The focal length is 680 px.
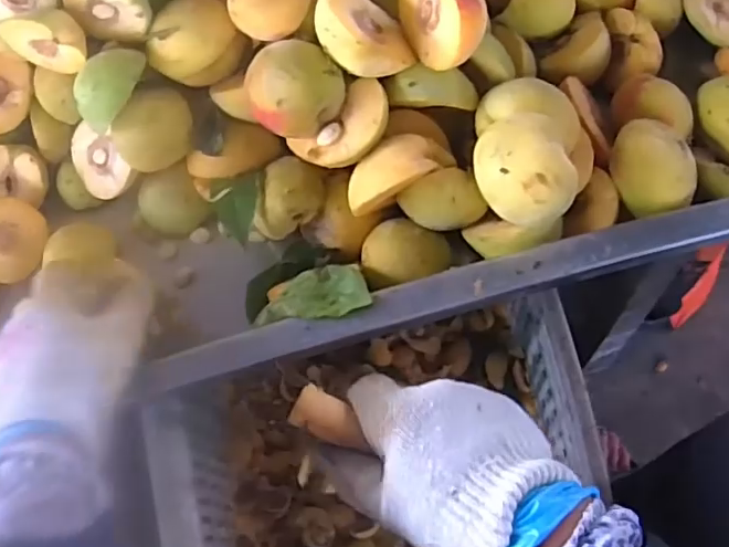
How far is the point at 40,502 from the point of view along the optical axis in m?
0.26

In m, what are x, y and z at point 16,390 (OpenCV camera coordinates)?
(-0.171, 0.054, 0.302)

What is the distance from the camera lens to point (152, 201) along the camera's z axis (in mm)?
443

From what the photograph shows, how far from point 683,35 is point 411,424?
0.38m

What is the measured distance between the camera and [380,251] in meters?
0.41

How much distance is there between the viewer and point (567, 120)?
1.228 ft

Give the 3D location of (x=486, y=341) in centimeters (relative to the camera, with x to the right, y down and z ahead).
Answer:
(12.4, 6.3, 68.1)

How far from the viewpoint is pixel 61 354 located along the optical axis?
0.31m

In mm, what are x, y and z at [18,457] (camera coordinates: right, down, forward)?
(-153, 79, 267)

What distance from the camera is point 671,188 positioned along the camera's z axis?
1.213 ft

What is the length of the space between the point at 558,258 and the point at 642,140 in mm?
92

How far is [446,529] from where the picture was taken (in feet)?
0.94

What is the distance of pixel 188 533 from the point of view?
0.50 meters

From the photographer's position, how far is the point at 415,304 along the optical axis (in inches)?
14.43
